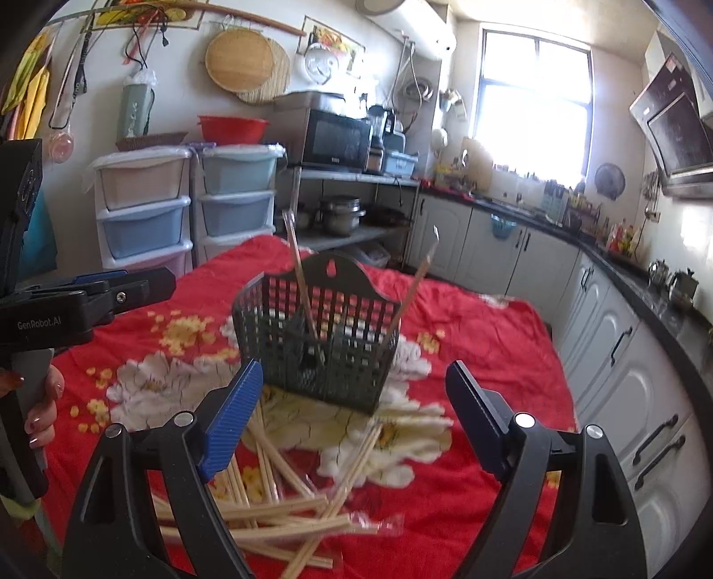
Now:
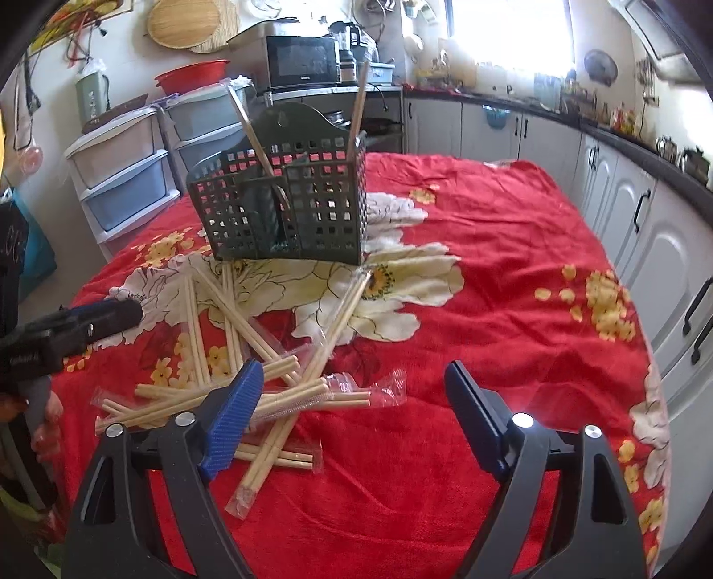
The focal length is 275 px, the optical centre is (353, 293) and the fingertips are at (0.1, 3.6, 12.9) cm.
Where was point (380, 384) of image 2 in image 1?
[386, 520]
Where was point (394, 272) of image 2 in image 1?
[400, 430]
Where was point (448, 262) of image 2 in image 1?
[442, 426]
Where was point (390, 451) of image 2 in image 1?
[386, 560]
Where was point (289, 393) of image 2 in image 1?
[321, 523]
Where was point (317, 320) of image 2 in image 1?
[337, 463]
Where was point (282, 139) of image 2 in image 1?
[326, 285]
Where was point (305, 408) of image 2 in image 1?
[332, 533]
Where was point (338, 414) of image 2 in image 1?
[352, 536]
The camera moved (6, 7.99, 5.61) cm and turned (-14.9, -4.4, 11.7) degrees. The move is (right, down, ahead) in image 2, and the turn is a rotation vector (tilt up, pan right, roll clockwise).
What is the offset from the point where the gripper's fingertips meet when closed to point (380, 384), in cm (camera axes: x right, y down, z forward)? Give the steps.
Same point in image 1: (386, 520)
Lens distortion: too large to triangulate
Estimated depth ≈ 17.0 cm
Right of the camera ≈ 1.7 cm
Down from the camera ≈ 5.9 cm
Offset = (right, down, depth) − fingertips = (1.7, 5.9, 17.0) − (0.1, 3.6, 12.9) = (1.6, 2.3, 4.1) cm
If I closed now, would that point be between the fingertips? no
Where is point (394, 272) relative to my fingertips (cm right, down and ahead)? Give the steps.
Same point in image 1: (400, 430)
Lens distortion: too large to triangulate
Estimated depth ≈ 24.3 cm
Right of the camera = (x − centre x) × depth ÷ focal length = (394 − 353) × 24.3 ÷ 275 = 3.6 cm
Down from the camera = (y − centre y) × depth ÷ focal length = (272 − 293) × 24.3 ÷ 275 = -1.9 cm
Offset = (right, down, depth) − fingertips = (3.6, -1.9, 24.3) − (0.1, 3.6, 12.9) = (3.5, -5.5, 11.4) cm
If I closed now, would that point be between the fingertips? no
